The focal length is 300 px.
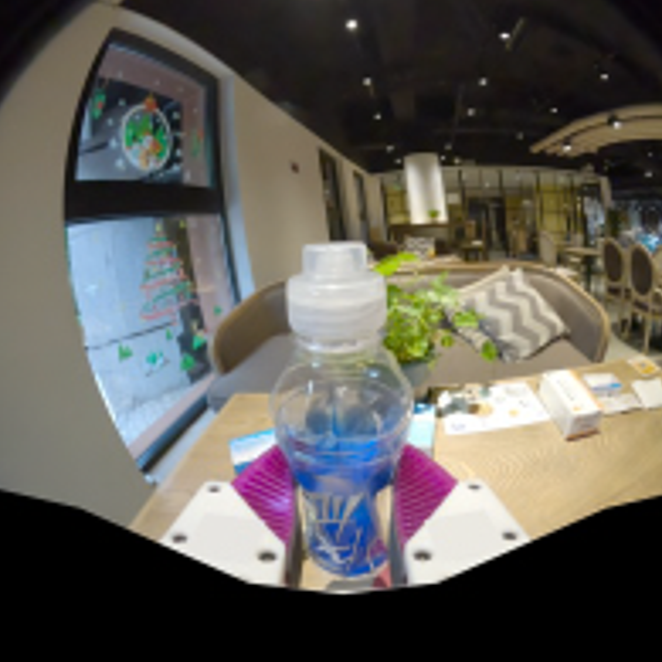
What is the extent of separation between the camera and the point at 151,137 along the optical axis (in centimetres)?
98.3

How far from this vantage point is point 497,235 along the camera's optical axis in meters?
5.332

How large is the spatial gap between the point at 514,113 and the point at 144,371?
5.349 m

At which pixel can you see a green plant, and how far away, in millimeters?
[429, 324], 468 millimeters

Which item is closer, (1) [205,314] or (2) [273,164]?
(1) [205,314]

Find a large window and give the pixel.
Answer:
[140, 235]

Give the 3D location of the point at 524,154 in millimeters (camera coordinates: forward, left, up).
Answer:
(4206, -3890, 3585)

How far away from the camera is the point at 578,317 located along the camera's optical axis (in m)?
0.999

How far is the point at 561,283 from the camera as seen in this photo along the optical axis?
1.127m

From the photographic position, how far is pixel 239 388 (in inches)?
43.56

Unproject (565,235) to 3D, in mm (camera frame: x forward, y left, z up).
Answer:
(4756, -5177, 2094)

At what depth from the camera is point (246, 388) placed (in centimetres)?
110.6

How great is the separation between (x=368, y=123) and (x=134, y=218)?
4544mm

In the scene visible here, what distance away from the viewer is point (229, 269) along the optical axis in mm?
1790

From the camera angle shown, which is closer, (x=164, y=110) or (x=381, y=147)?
(x=164, y=110)

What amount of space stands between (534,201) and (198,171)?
21.060ft

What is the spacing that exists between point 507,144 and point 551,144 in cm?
102.0

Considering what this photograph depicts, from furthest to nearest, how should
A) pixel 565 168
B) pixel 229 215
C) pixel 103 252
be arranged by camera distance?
1. pixel 565 168
2. pixel 229 215
3. pixel 103 252

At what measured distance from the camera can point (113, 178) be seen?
833 millimetres

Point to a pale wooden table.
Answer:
[592, 473]
